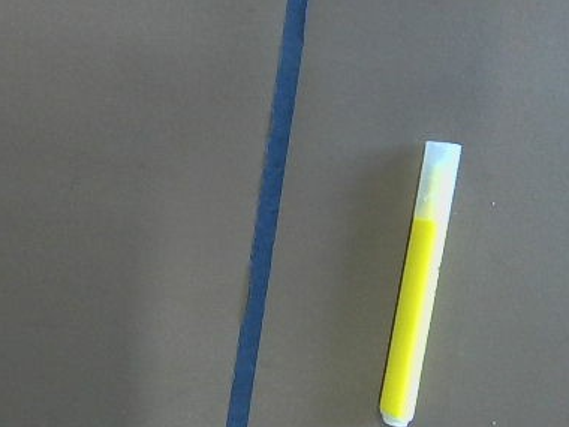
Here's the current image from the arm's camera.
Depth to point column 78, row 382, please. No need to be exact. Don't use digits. thirteen inches
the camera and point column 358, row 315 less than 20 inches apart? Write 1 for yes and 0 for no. 1
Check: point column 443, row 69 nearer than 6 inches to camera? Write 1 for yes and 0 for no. 0
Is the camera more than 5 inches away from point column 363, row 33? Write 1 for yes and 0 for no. 1
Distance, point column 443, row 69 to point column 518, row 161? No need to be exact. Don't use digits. two inches
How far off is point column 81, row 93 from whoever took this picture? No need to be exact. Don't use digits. thirteen inches
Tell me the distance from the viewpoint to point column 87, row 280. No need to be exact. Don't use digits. thirteen inches
